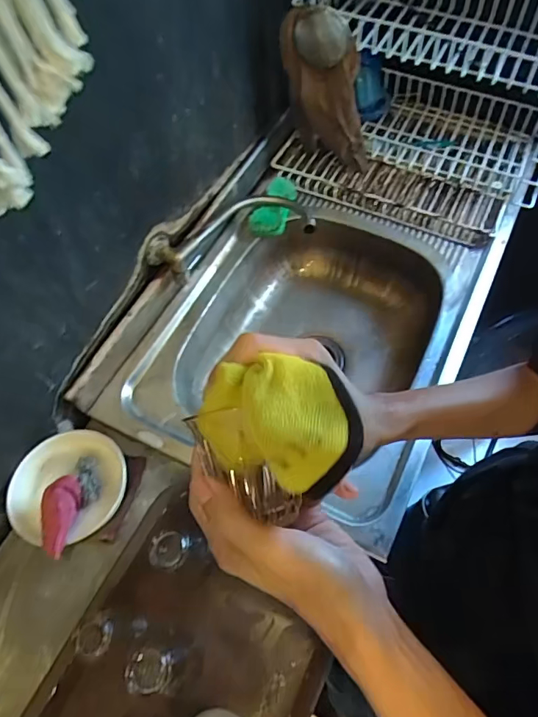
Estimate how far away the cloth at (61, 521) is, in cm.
58.9
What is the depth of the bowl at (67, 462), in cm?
64.9
